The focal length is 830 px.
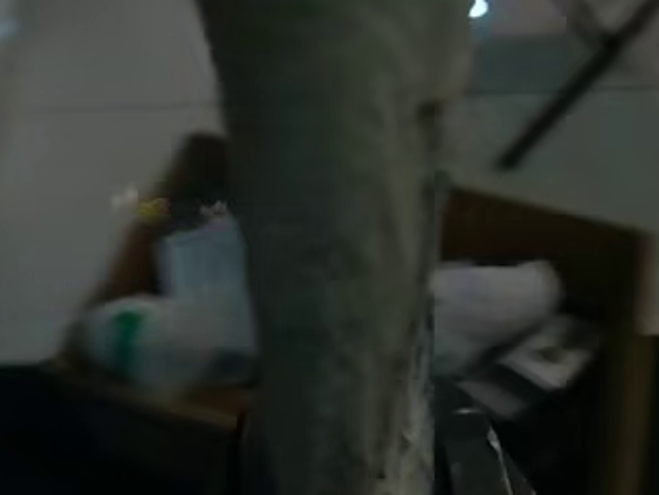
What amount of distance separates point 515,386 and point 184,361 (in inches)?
9.83

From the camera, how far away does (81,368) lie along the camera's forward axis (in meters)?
0.544

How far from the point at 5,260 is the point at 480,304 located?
1.658ft

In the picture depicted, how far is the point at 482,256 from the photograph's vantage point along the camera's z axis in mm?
685

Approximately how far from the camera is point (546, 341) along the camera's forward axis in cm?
64.4

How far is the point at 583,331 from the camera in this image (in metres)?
0.668

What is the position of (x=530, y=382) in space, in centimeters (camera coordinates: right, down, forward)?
(14.8, 10.2, 61.4)

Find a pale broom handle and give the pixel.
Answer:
[334,335]

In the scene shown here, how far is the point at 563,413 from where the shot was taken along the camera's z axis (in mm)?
612

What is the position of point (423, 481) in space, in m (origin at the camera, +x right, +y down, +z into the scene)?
(0.007, 0.018, 0.063)

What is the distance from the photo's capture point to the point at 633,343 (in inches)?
22.58

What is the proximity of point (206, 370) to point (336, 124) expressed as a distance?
19.92 inches

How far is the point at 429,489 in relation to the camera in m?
0.065

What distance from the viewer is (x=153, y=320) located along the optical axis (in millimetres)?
537
